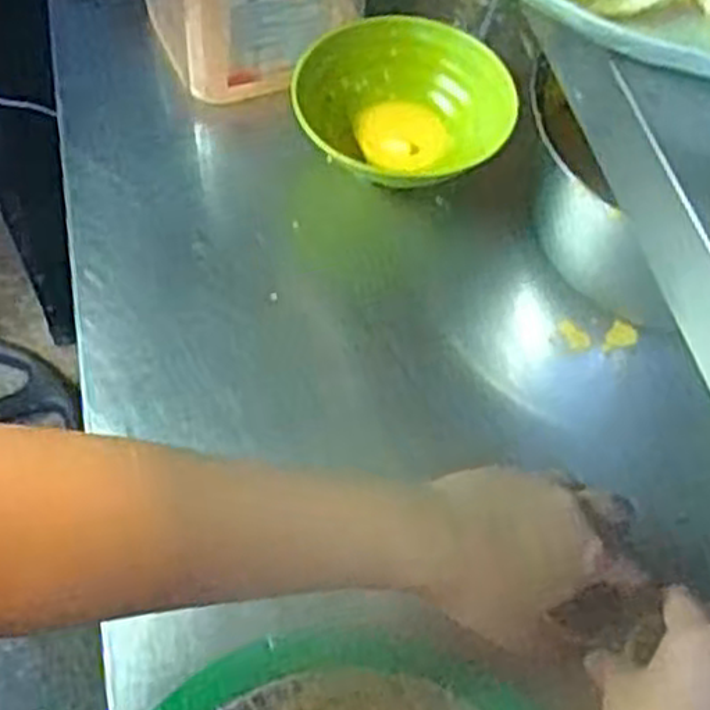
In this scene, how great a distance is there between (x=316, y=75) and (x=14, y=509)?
43.4cm

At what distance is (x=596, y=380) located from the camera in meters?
0.633

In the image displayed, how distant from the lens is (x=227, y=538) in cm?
40.0

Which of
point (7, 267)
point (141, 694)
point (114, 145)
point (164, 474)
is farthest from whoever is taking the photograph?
point (7, 267)

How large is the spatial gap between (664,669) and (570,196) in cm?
31.2

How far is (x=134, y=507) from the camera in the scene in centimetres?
38.2

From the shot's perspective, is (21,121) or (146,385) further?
(21,121)

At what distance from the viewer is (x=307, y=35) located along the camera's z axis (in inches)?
26.92

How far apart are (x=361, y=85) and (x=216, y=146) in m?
0.114

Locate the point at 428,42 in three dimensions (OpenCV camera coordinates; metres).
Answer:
(0.051, -0.219, 0.693)

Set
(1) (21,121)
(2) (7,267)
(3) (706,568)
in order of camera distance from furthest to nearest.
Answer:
(2) (7,267) → (1) (21,121) → (3) (706,568)

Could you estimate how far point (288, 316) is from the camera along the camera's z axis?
2.092ft

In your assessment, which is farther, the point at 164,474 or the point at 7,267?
the point at 7,267

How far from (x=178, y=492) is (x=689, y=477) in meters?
0.339

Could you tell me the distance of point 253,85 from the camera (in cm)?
70.5

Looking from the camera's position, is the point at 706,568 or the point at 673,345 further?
the point at 673,345

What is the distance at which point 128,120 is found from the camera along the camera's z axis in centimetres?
73.2

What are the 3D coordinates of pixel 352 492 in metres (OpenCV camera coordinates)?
(-0.001, 0.057, 0.419)

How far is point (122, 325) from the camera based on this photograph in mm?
629

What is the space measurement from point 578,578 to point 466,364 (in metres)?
0.204

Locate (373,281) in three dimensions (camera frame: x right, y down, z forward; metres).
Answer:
(0.012, -0.048, 0.653)

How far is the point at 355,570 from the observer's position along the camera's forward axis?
420 millimetres

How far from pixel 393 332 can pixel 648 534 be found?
19.2cm
